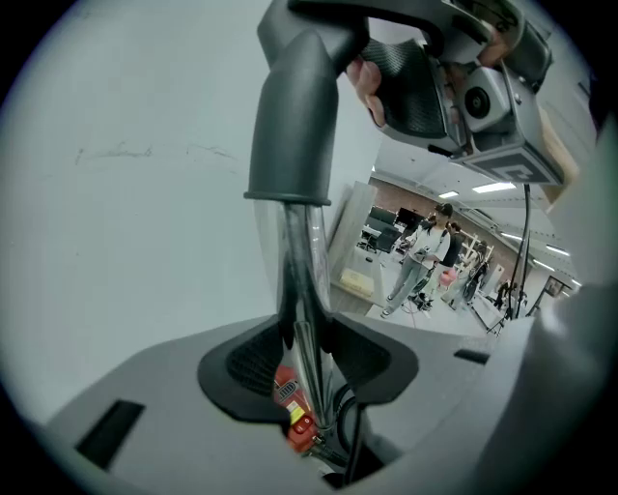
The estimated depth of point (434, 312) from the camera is 3052 mm.
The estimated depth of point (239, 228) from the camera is 280 mm.
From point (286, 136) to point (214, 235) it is 231 mm.
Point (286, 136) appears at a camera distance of 66 mm.
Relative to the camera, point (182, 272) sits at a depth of 196 mm.
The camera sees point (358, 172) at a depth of 950 mm.
